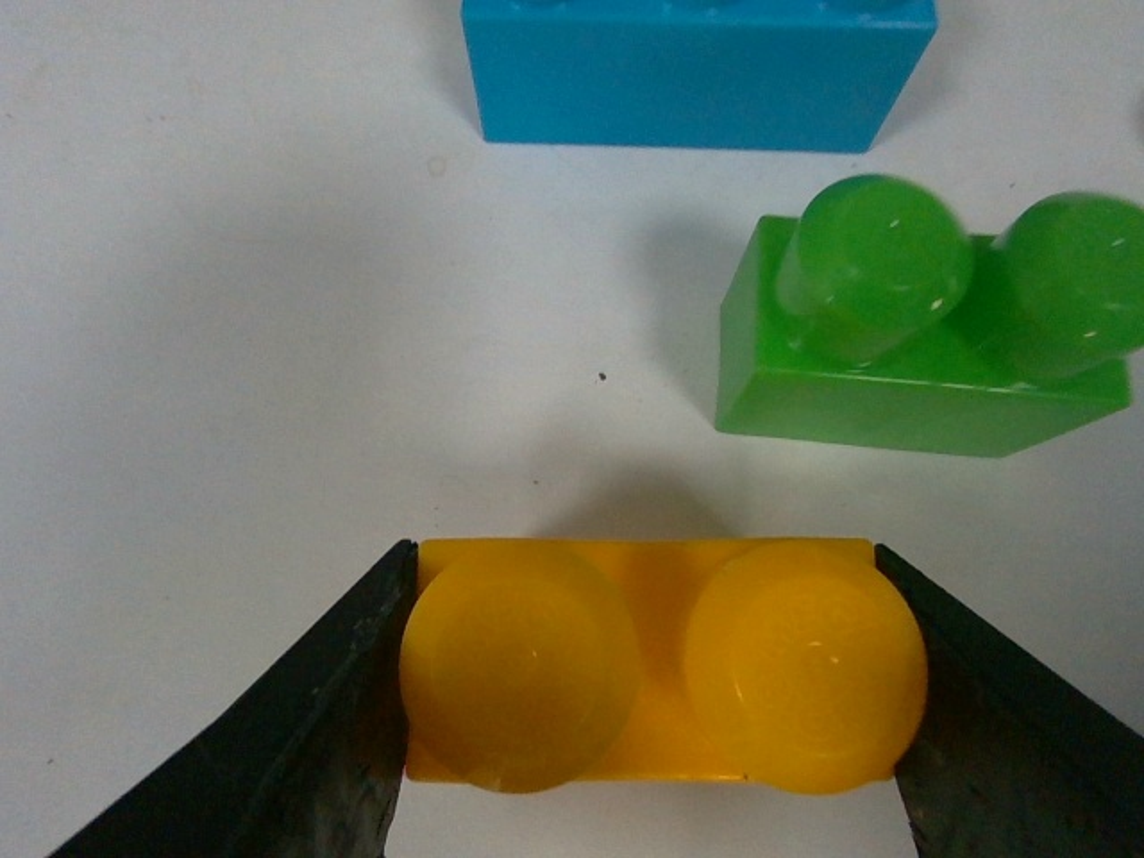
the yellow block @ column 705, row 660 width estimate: 2.8 centimeters
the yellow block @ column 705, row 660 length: 5.6 centimeters
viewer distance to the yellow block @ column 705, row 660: 7.6 centimeters
